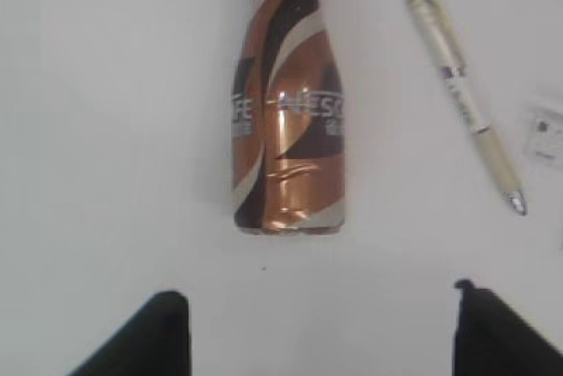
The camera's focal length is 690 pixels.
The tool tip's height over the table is 26.4cm.
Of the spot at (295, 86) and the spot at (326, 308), the spot at (295, 86) is higher.
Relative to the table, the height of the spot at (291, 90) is 5.5cm.
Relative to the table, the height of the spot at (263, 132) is 5.4cm.
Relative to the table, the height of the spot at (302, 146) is 5.8cm.
